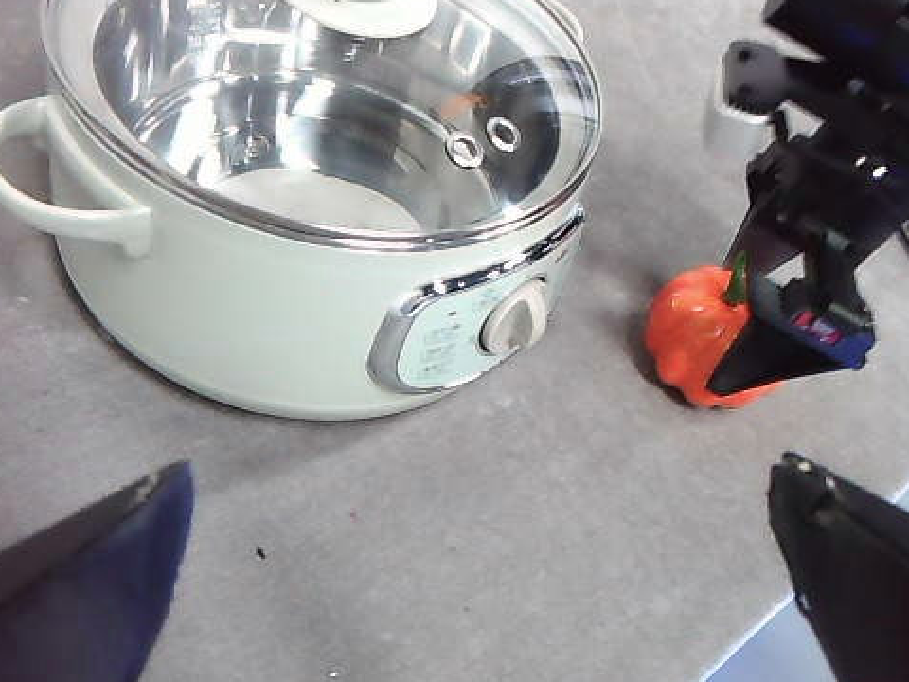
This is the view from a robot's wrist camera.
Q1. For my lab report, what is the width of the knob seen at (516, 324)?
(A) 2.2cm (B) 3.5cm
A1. (B) 3.5cm

